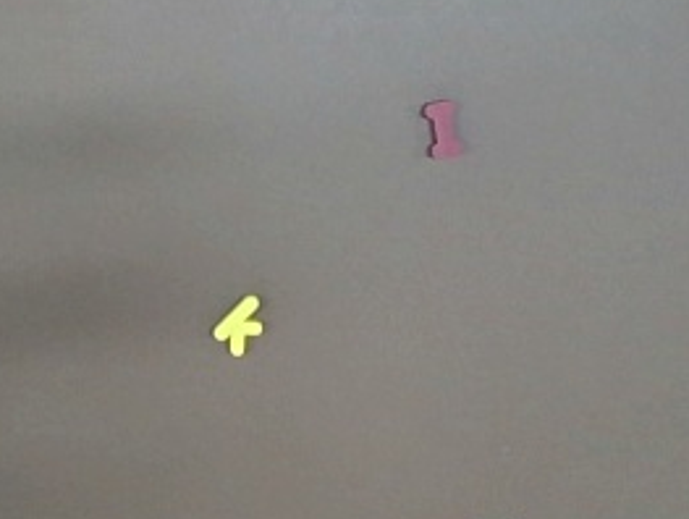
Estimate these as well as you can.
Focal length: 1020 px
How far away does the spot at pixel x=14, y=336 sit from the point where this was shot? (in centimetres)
Its depth is about 58.7cm.

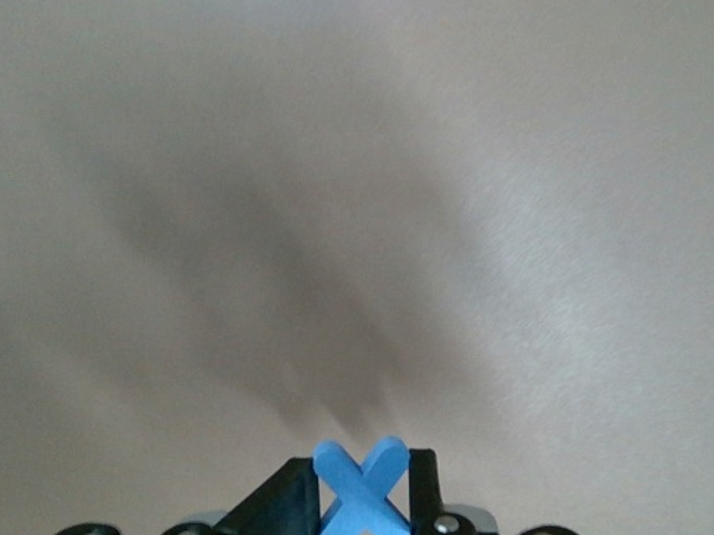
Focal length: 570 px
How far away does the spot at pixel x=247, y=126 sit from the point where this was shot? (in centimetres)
Its depth is about 19.1cm.

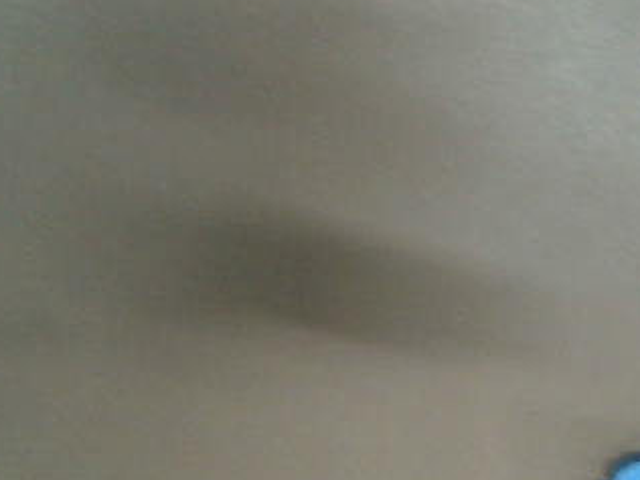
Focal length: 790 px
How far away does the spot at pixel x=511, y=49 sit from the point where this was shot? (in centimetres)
Its depth is about 25.1cm.

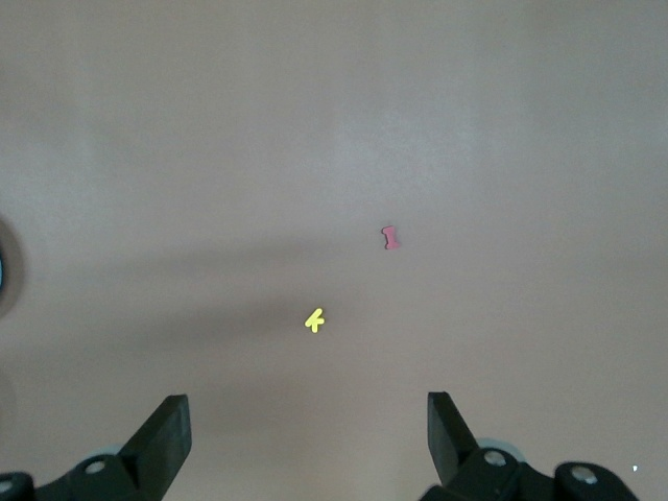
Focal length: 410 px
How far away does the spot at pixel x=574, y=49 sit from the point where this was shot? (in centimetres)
Its depth is about 55.3cm.

